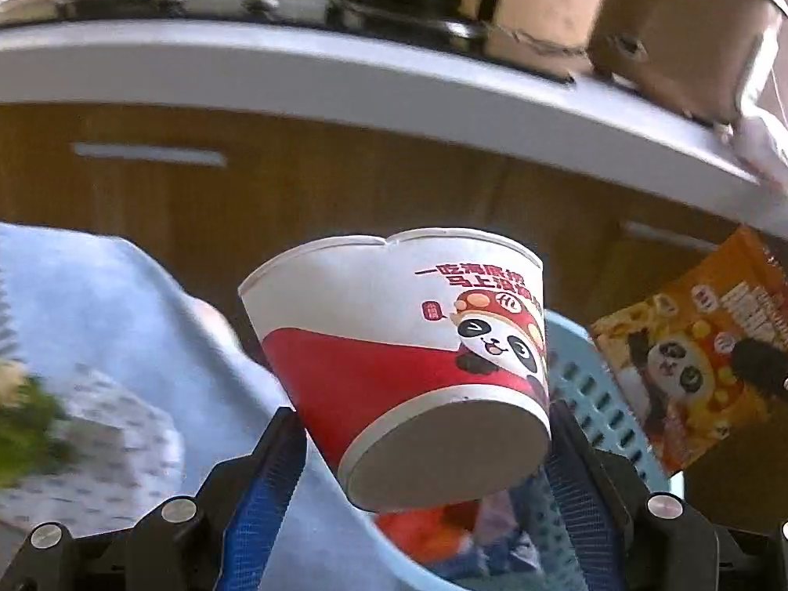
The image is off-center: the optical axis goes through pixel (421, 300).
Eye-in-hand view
1. With axes x right, y down, z forward, give the vector in centimetres that goes from the camera to the paper noodle cup.
[-0.2, 1.4, 9.9]
2. Give the position of the wrapper in the camera frame (x right, y down, z forward), in centimetres.
[12.7, 2.9, 19.5]
